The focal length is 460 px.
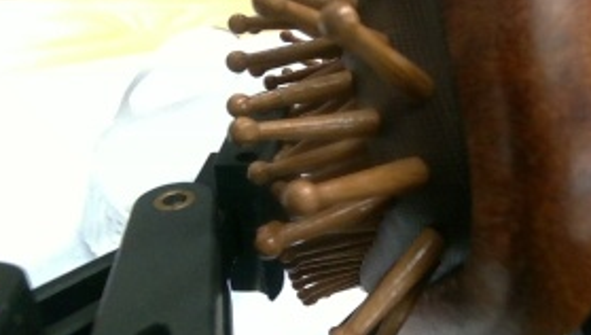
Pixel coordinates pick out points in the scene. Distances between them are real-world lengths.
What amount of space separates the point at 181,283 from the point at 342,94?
0.154 feet

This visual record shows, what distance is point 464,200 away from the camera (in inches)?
2.69

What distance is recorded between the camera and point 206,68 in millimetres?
449

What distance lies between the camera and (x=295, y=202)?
0.233 feet

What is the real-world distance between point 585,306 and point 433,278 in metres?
0.03

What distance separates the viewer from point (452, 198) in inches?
2.78

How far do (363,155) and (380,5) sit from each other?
0.03 m

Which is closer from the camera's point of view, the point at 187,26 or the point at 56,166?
the point at 56,166

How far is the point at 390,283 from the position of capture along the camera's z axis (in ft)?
0.24

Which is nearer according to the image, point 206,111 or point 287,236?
point 287,236

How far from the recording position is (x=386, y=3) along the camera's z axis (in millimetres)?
78

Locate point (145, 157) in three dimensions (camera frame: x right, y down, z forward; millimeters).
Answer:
(-84, -5, 272)

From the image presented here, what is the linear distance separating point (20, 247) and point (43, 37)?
8.01 inches

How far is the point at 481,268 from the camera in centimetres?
6.1

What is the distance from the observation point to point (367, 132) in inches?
3.27

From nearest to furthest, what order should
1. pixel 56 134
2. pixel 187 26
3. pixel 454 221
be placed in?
pixel 454 221, pixel 56 134, pixel 187 26

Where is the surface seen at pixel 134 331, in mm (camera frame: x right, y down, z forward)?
(-20, 21, 60)

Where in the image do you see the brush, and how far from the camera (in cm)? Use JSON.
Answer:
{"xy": [492, 128], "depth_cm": 5.5}
